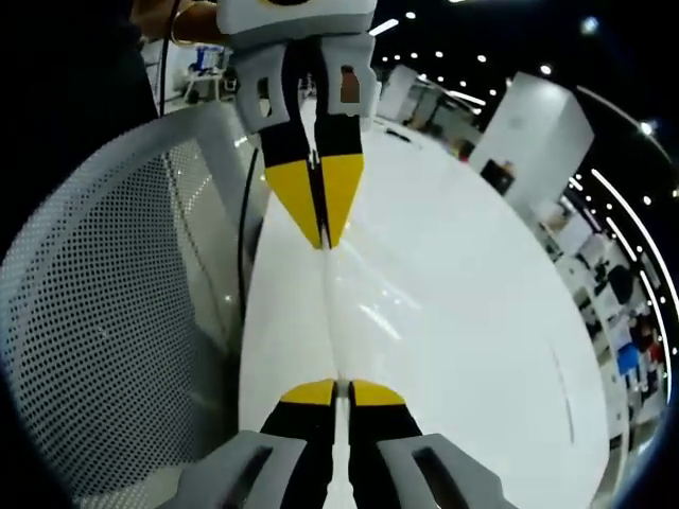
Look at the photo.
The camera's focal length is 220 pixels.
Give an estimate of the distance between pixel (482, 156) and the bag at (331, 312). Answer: 283.9 centimetres
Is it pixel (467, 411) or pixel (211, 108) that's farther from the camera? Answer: pixel (467, 411)
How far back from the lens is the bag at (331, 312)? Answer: 22.0 centimetres
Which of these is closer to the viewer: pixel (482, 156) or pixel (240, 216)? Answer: pixel (240, 216)
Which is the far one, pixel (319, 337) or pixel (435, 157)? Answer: pixel (435, 157)
